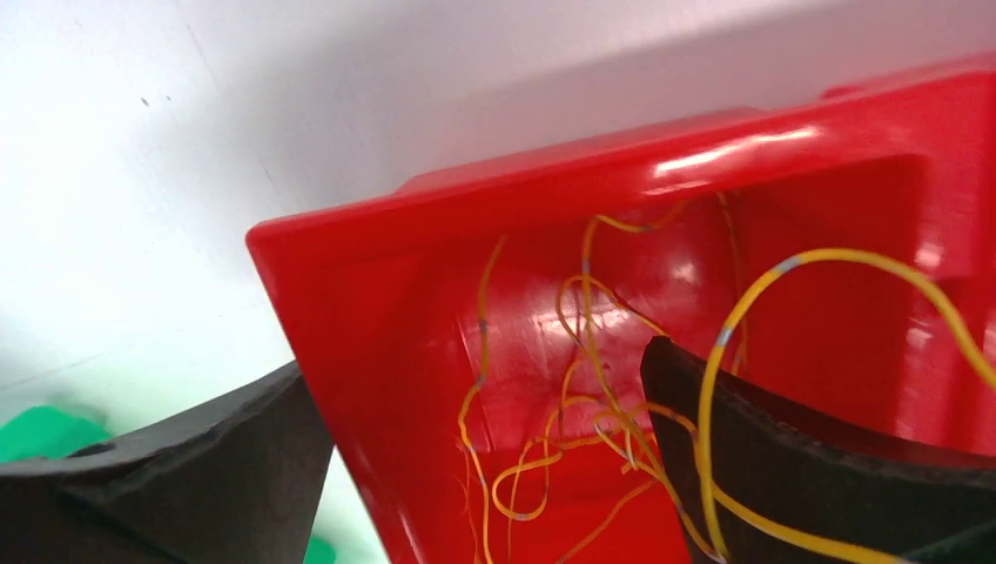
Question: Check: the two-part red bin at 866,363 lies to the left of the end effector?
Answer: No

